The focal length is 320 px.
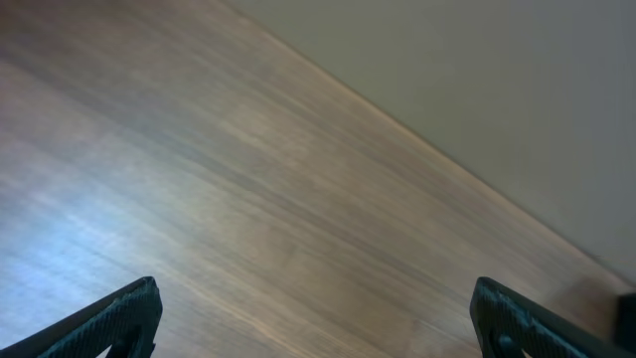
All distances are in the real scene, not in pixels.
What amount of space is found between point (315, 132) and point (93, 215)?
27.2 centimetres

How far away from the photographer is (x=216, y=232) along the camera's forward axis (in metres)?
0.329

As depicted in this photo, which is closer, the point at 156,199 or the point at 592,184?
the point at 156,199

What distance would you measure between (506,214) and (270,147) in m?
0.407

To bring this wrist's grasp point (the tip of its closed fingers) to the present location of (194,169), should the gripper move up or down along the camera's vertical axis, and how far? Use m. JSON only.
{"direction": "up", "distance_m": 0.045}

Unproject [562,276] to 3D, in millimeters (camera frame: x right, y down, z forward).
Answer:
(398, 158, 519)

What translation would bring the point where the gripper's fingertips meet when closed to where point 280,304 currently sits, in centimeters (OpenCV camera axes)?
(-3.7, 9.1, 22.6)

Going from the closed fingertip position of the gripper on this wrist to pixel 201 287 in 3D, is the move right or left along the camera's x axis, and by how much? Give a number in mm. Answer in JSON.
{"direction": "left", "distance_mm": 108}

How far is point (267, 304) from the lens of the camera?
316mm

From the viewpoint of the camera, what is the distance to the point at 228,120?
39.8 cm

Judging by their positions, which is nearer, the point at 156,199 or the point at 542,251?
the point at 156,199

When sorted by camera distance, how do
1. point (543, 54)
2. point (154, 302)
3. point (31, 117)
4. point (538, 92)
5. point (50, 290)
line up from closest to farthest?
point (154, 302) → point (50, 290) → point (31, 117) → point (543, 54) → point (538, 92)

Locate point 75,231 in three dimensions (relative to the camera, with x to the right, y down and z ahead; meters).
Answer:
(-0.213, 0.045, 0.279)

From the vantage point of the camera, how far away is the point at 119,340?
0.259 feet

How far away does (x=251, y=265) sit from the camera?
328mm

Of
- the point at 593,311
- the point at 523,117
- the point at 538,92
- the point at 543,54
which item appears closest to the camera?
the point at 543,54

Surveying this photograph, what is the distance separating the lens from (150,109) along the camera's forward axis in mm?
363

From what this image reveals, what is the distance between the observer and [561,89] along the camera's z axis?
1.283ft

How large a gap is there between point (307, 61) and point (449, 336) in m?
0.433

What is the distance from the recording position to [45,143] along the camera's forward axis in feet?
0.990

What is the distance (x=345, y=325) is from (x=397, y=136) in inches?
11.78

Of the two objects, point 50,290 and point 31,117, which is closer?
point 50,290

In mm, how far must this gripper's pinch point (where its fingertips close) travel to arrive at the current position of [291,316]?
247

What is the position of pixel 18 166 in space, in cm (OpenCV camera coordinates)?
(-26.7, -1.2, 28.4)

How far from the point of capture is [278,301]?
321 millimetres

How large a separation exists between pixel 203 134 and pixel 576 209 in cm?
57.8

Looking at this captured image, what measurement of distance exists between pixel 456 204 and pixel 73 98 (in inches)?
20.14
